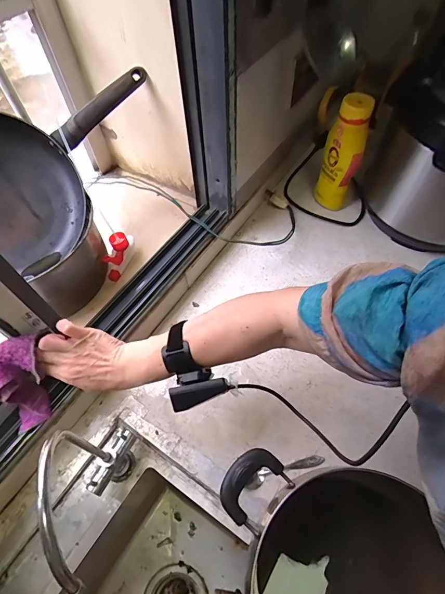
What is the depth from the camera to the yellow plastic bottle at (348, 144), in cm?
69.6
